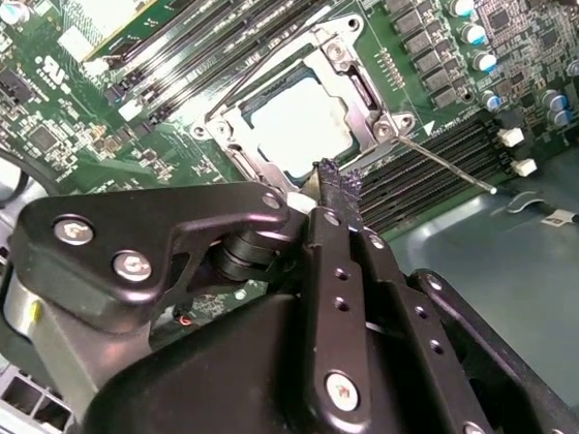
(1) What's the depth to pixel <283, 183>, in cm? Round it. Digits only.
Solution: 23
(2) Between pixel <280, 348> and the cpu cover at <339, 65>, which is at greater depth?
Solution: cpu cover at <339, 65>
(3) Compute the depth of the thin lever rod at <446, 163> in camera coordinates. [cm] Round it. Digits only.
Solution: 22
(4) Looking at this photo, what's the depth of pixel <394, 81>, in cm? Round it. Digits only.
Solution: 20
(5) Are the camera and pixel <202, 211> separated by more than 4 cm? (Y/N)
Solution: Y
